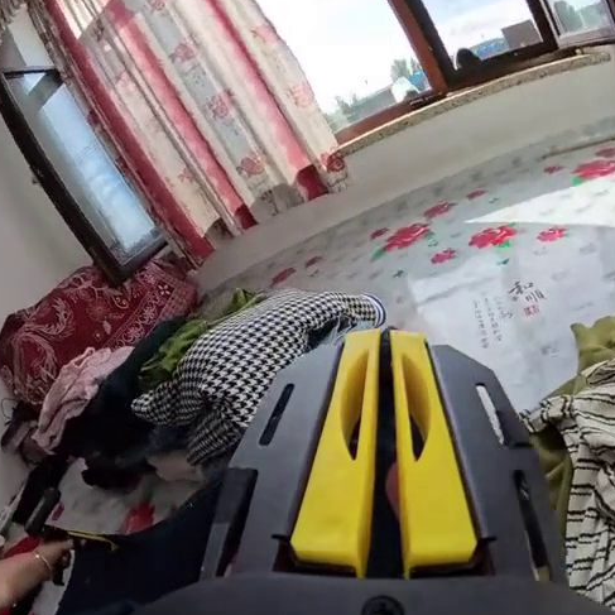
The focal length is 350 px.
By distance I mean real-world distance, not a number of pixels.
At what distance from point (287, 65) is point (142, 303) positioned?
116.9cm

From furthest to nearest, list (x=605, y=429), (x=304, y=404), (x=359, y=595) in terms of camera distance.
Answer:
(x=605, y=429) → (x=304, y=404) → (x=359, y=595)

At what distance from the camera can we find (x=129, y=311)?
1527 millimetres

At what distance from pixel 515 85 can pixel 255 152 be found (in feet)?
3.383

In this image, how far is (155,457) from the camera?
2.140ft

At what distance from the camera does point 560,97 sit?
39.05 inches

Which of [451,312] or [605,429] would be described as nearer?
[605,429]

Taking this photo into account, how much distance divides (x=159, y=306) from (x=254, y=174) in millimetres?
734

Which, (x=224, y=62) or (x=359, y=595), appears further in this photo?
(x=224, y=62)

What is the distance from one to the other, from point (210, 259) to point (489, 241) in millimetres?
1266

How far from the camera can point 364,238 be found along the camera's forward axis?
1313mm

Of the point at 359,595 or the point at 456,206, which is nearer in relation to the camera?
the point at 359,595

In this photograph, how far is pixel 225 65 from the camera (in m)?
1.181

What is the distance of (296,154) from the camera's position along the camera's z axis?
4.403 ft

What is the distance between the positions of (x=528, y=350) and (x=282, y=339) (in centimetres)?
38.1

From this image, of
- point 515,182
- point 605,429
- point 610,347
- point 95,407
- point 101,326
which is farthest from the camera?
point 101,326

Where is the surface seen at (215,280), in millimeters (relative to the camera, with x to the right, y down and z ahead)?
(-456, -133, 1745)

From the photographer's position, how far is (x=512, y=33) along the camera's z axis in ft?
3.589

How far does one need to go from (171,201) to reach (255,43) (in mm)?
757

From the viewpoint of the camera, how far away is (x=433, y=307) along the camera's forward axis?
72.5cm

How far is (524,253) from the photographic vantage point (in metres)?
0.701

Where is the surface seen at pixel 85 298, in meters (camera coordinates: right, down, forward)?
(-0.994, -0.056, 1.447)

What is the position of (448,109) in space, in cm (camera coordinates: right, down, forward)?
(49.2, -74.8, 114.1)
